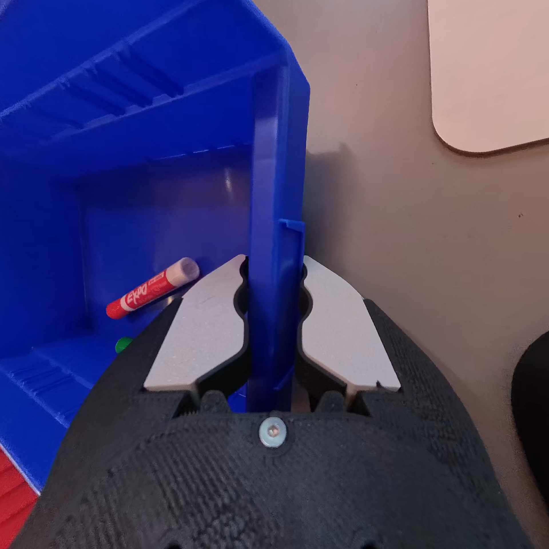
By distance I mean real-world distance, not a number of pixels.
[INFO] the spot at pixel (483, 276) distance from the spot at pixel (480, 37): 10cm
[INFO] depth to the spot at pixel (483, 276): 11cm
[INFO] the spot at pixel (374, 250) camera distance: 13cm
